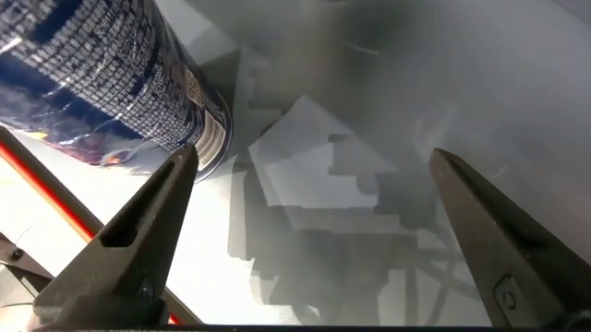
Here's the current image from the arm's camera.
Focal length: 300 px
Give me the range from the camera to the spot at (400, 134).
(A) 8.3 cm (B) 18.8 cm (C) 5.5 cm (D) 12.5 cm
(B)
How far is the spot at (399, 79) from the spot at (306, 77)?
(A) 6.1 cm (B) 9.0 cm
(A)
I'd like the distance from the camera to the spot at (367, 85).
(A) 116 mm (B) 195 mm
(B)
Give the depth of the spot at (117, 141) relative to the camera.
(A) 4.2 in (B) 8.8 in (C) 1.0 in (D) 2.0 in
(A)
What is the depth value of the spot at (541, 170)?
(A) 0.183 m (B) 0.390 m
(A)
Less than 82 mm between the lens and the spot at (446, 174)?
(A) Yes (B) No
(B)
